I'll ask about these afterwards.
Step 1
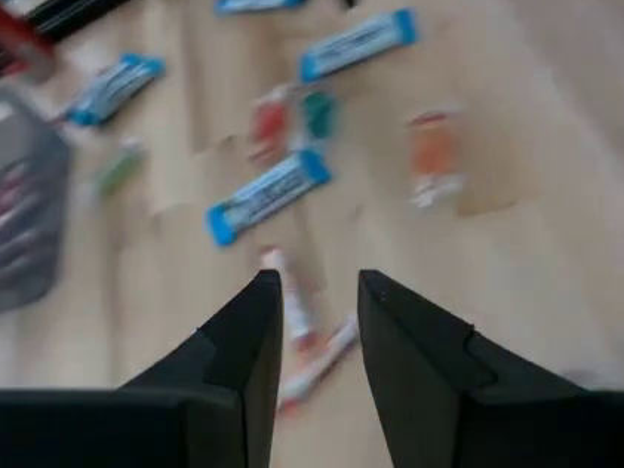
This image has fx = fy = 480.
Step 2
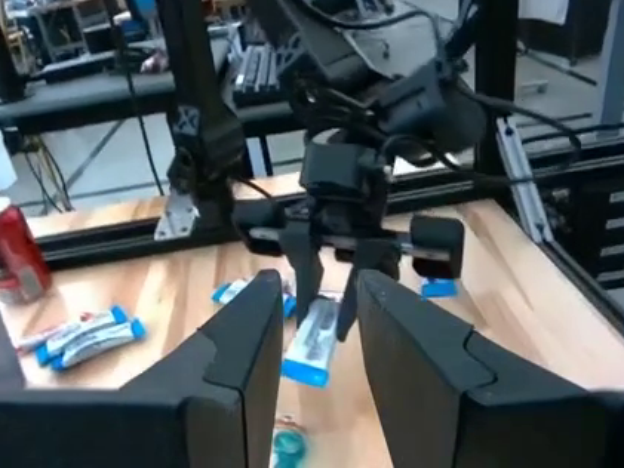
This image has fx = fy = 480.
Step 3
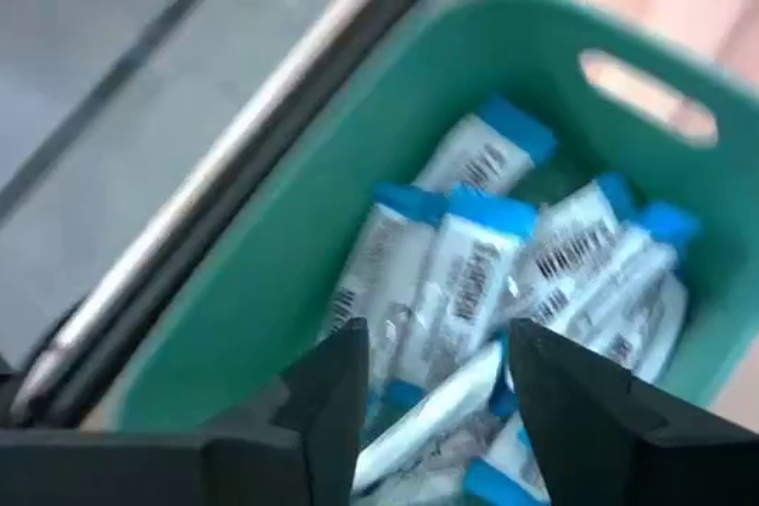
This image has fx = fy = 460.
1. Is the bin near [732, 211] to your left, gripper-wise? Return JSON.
{"answer": false}
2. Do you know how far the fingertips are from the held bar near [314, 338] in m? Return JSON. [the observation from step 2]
{"answer_m": 0.246}
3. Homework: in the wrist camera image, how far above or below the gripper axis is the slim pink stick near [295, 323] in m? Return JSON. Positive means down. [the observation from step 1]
{"down_m": 0.111}
